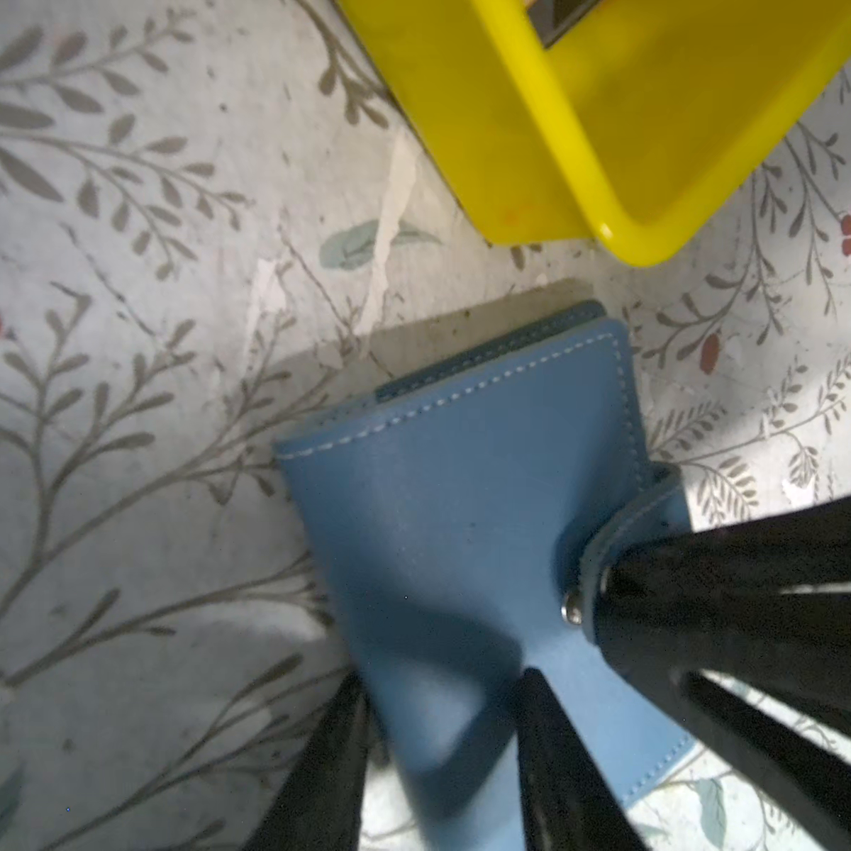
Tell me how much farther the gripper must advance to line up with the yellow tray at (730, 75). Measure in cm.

4.2 cm

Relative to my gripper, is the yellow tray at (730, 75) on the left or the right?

right

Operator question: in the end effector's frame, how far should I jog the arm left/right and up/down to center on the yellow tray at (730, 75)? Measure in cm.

right: 5.3 cm, then up: 10.2 cm

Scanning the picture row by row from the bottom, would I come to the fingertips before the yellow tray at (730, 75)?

yes

